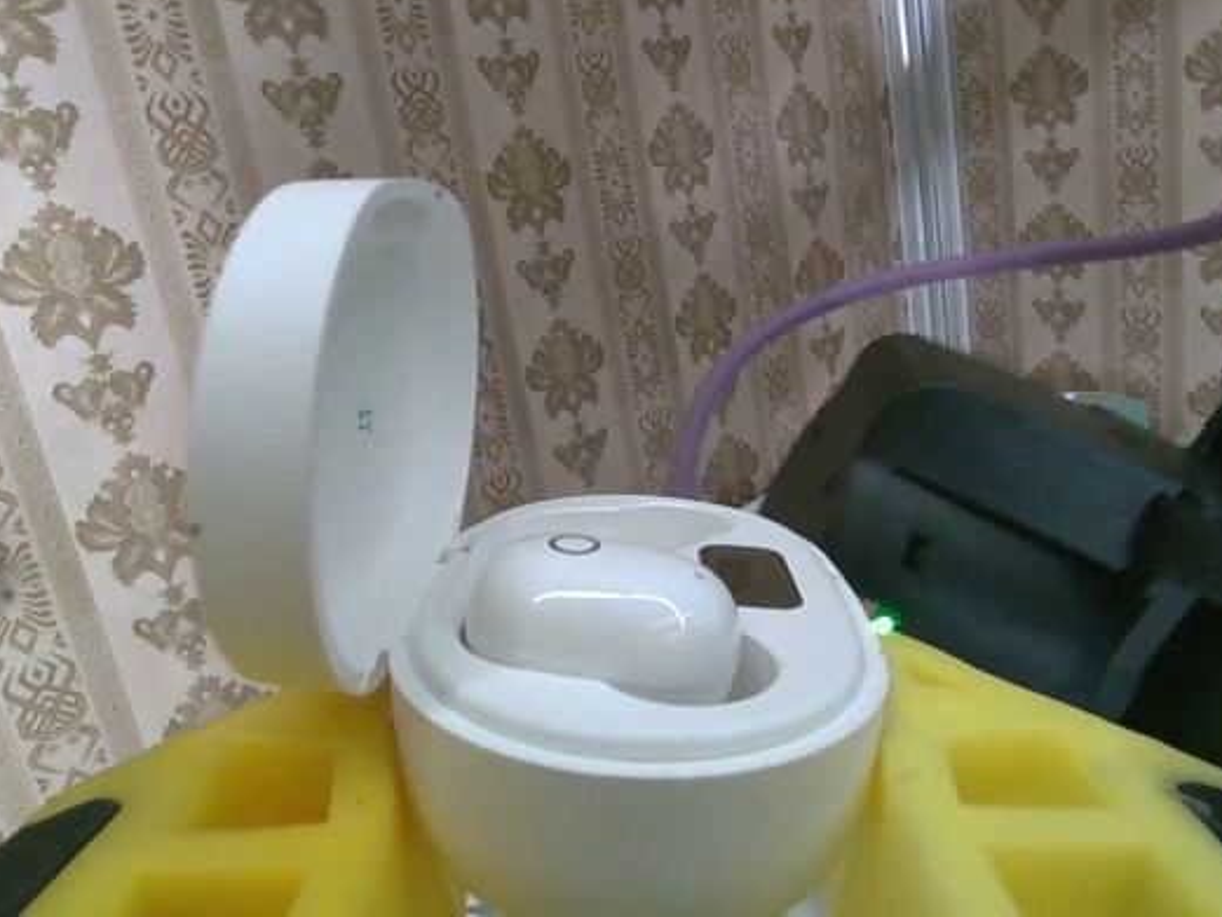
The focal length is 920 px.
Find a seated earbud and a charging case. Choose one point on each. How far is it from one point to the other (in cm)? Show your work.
Seated earbud: pixel (601, 622), depth ≈ 6.4 cm
Charging case: pixel (629, 777), depth ≈ 5.5 cm
Difference across the image ≈ 0.7 cm
Depth difference = 6.4 − 5.5 = 0.9 cm
Straight-line distance = √(difference across the image² + depth difference²) = √(0.7² + 0.9²) = 1.1 cm
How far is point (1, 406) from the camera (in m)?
0.451
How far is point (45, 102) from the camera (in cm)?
45.1
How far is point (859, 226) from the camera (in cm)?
84.9
